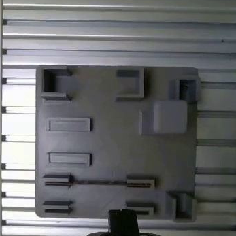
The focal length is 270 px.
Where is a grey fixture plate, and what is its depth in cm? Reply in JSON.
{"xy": [113, 145], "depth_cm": 36.1}
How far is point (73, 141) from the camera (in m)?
0.36
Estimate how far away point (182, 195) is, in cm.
35.9
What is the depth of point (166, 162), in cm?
36.3
